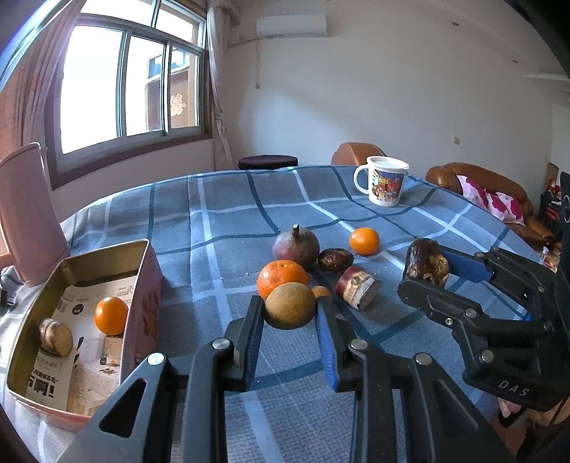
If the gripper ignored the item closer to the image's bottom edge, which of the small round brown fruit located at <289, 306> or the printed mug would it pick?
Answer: The printed mug.
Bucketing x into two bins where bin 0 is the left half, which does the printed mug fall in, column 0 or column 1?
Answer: Column 1.
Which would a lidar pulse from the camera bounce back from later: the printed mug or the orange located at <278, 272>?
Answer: The printed mug.
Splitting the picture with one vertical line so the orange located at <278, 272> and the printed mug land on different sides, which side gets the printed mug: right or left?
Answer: Right.
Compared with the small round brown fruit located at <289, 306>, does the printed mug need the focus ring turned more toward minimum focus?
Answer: No.
